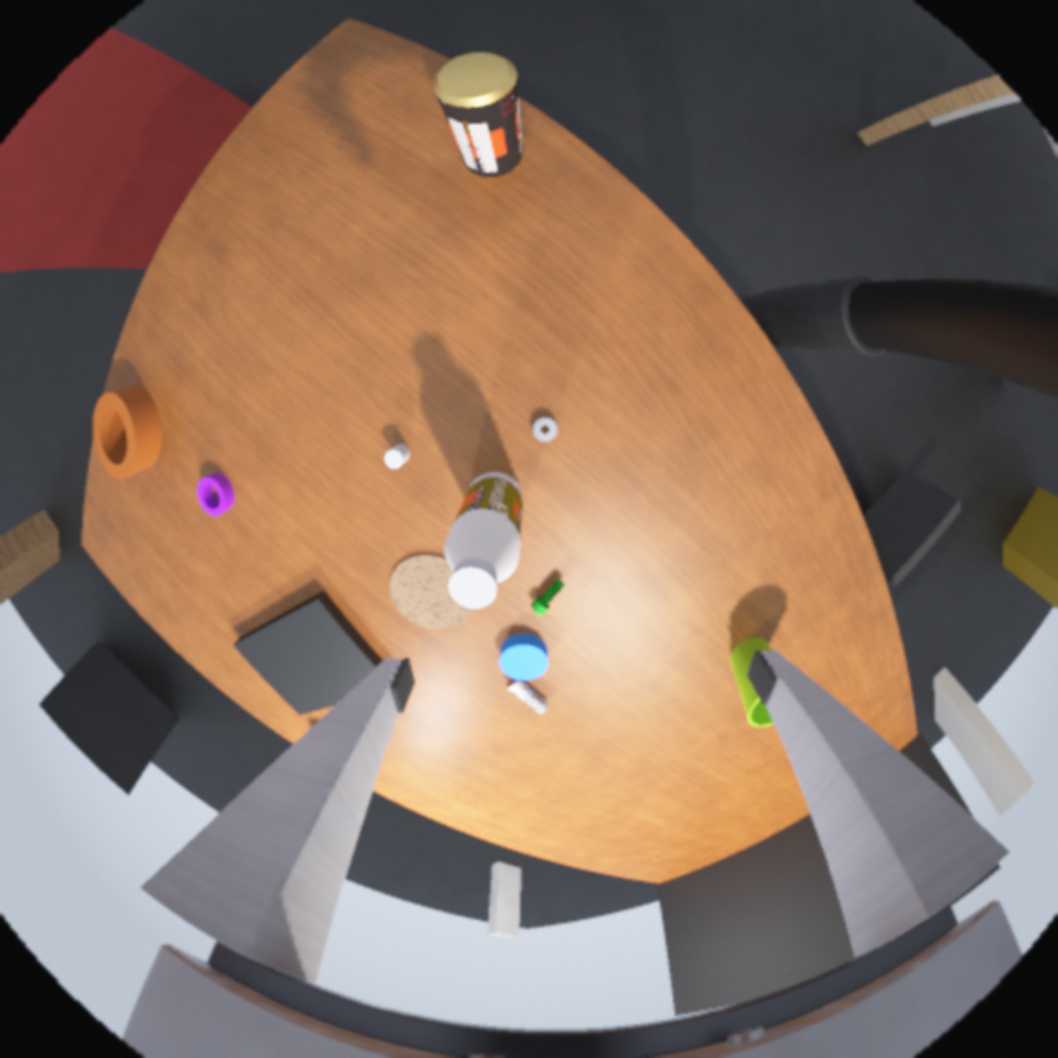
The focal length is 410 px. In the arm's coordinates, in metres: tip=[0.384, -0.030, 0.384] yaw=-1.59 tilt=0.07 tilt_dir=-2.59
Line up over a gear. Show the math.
Gear: at (545, 422)
Where the gripper would land: (551, 448)
Offset right in the picture ~ -0.006 m
Offset up in the picture ~ 0.027 m
Picture right, in the arm's axes = (cos(yaw), sin(yaw)) = (cos(-1.59), sin(-1.59)) = (-0.019, -1.000)
Picture up, in the arm's axes = (-sin(yaw), cos(yaw)) = (1.000, -0.019)
Move = offset right * picture right + offset up * picture up = -0.006 * (-0.019, -1.000) + 0.027 * (1.000, -0.019) = (0.027, 0.005) m
Goal = tip + move = (0.384, -0.030) + (0.027, 0.005) = (0.411, -0.025) m
Distance to move = sqrt(0.027**2 + 0.005**2) = 0.027 m
Lined up already (within 0.02 m)? 0.027 >= 0.02, so no
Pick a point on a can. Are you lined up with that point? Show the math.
Can: at (482, 112)
Where the gripper would land: (551, 448)
Offset right in the picture ~ -0.041 m
Offset up in the picture ~ 0.261 m
Picture right, in the arm's axes = (cos(yaw), sin(yaw)) = (cos(-1.59), sin(-1.59)) = (-0.019, -1.000)
Picture up, in the arm's axes = (-sin(yaw), cos(yaw)) = (1.000, -0.019)
Move = offset right * picture right + offset up * picture up = -0.041 * (-0.019, -1.000) + 0.261 * (1.000, -0.019) = (0.262, 0.036) m
Goal = tip + move = (0.384, -0.030) + (0.262, 0.036) = (0.646, 0.006) m
Distance to move = sqrt(0.262**2 + 0.036**2) = 0.264 m
Lined up (within 0.02 m)? 0.264 >= 0.02, so no
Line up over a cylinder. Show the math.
Cylinder: at (397, 456)
Where the gripper would land: (551, 448)
Offset right in the picture ~ -0.140 m
Offset up in the picture ~ 0.005 m
Picture right, in the arm's axes = (cos(yaw), sin(yaw)) = (cos(-1.59), sin(-1.59)) = (-0.019, -1.000)
Picture up, in the arm's axes = (-sin(yaw), cos(yaw)) = (1.000, -0.019)
Move = offset right * picture right + offset up * picture up = -0.140 * (-0.019, -1.000) + 0.005 * (1.000, -0.019) = (0.008, 0.140) m
Goal = tip + move = (0.384, -0.030) + (0.008, 0.140) = (0.392, 0.110) m
Distance to move = sqrt(0.008**2 + 0.140**2) = 0.140 m
Lined up already (within 0.02 m)? 0.140 >= 0.02, so no
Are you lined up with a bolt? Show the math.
Bolt: at (546, 597)
Where the gripper would land: (551, 448)
Offset right in the picture ~ -0.006 m
Offset up in the picture ~ -0.156 m
Picture right, in the arm's axes = (cos(yaw), sin(yaw)) = (cos(-1.59), sin(-1.59)) = (-0.019, -1.000)
Picture up, in the arm's axes = (-sin(yaw), cos(yaw)) = (1.000, -0.019)
Move = offset right * picture right + offset up * picture up = -0.006 * (-0.019, -1.000) + (-0.156) * (1.000, -0.019) = (-0.156, 0.009) m
Goal = tip + move = (0.384, -0.030) + (-0.156, 0.009) = (0.228, -0.021) m
Distance to move = sqrt((-0.156)**2 + 0.009**2) = 0.156 m
Lined up (within 0.02 m)? 0.156 >= 0.02, so no
